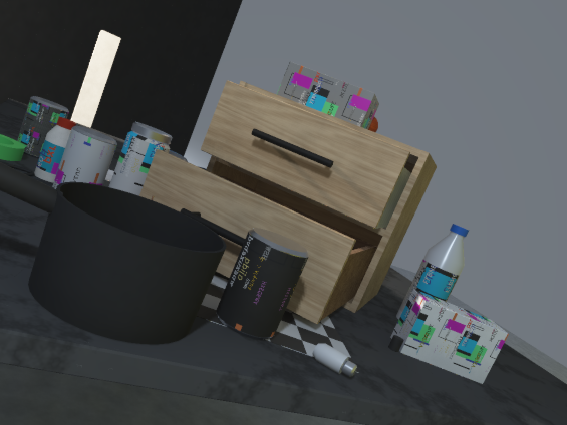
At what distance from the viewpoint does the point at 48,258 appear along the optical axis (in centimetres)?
45.4

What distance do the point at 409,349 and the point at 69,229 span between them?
1.696 feet

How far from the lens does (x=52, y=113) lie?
1.014 meters

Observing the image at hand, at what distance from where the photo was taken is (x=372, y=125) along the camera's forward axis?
3.365 feet

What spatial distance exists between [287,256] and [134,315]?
0.181m

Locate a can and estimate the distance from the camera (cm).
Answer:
(85, 157), 82.5 cm

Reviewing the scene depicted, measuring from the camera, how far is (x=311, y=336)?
66.8cm

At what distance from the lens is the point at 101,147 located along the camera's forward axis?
0.832 meters

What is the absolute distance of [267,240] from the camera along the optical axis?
0.567 m

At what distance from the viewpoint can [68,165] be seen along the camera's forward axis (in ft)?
2.716

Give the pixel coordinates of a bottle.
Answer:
(440, 267)

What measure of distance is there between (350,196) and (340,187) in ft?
0.068

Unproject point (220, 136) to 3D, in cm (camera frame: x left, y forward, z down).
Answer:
(10.4, 86.6, -12.4)

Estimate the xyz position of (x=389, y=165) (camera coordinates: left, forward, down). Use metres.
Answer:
(-0.155, 0.777, -0.068)

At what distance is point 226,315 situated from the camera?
0.580 meters

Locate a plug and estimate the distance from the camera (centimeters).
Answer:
[334, 359], 57.7 centimeters

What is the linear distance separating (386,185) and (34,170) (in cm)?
61.0
